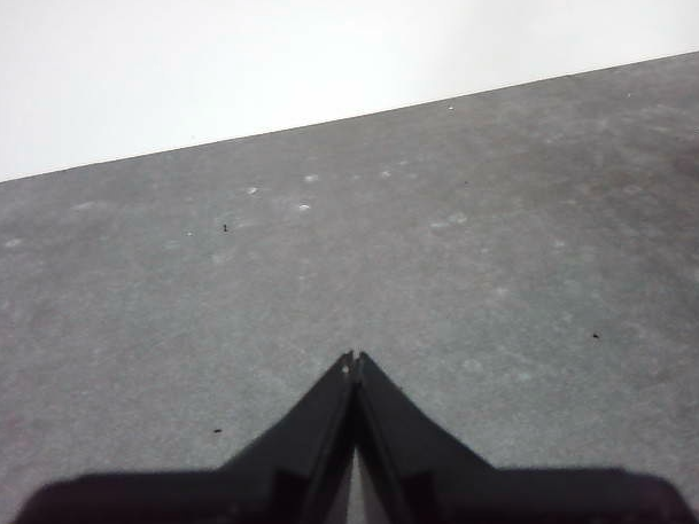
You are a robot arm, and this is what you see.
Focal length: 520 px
> Camera-to-pixel <48, 139> range (cm)?
68.7 centimeters.
> How far into the scene is pixel <226, 385>, counting from the camera (cm)?
30.9 centimeters.
> distance from camera to pixel <15, 376> (cm)?
34.2 centimeters.
> Which is closer: pixel <635, 412>, pixel <590, 320>?
Pixel <635, 412>.
